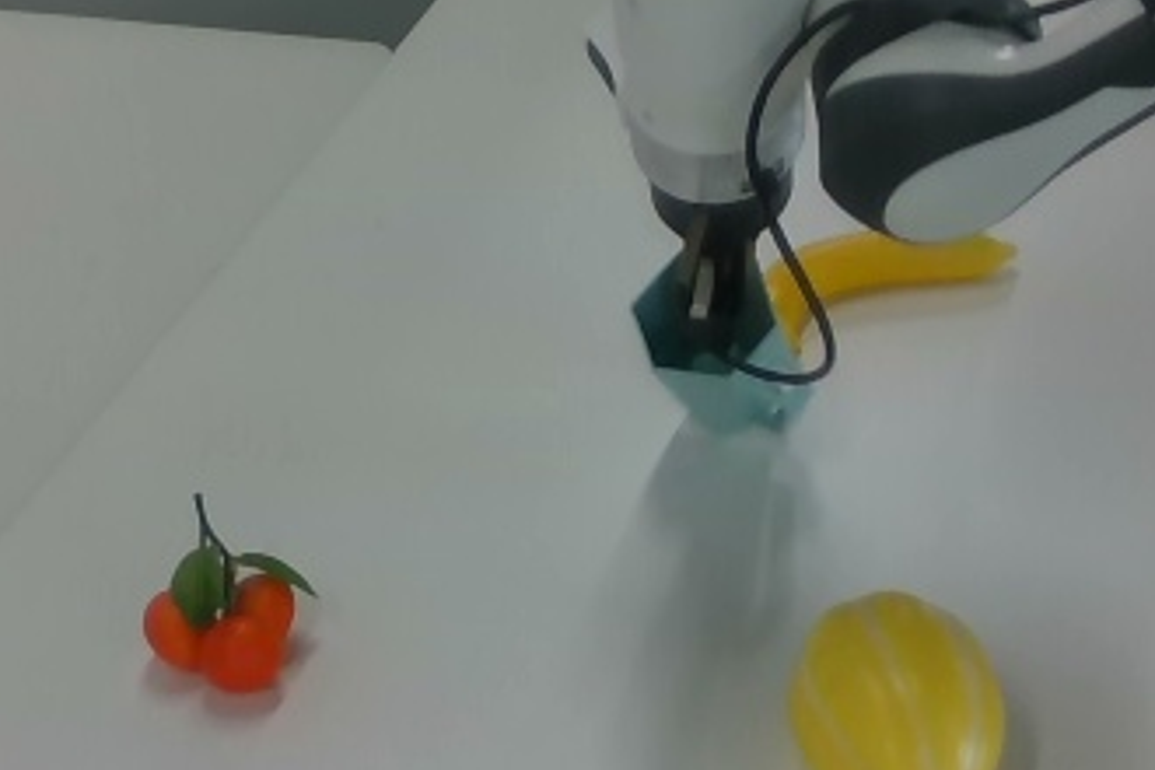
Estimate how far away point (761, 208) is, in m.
1.082
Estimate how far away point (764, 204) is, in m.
1.081
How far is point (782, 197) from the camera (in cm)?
109.1
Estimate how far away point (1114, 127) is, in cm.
89.8
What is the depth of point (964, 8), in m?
0.905
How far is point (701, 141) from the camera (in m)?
1.006
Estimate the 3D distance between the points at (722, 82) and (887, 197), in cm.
9.6
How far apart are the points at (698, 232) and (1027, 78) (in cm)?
24.3
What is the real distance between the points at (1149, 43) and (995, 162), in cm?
7.5
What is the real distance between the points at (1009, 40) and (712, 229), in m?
0.219
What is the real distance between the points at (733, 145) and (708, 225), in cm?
8.5
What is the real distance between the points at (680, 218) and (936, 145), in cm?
21.6
